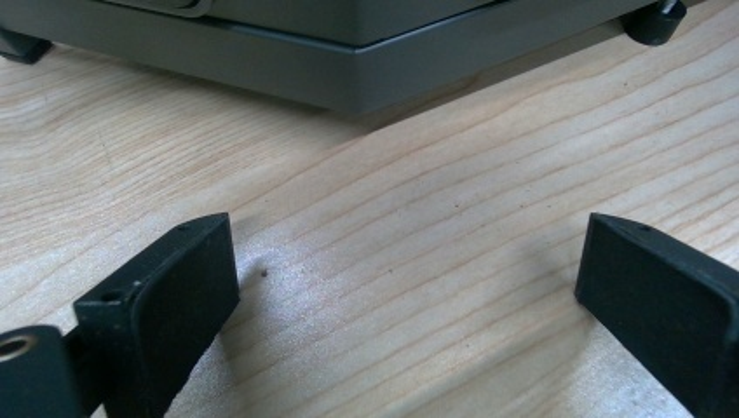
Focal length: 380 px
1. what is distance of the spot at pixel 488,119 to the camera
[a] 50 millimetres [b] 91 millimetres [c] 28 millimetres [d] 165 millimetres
[d]
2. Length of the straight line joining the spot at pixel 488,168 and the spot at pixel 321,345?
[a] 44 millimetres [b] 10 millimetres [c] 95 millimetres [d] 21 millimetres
[c]
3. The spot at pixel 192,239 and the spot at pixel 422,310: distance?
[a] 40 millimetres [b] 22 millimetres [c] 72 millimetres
[c]
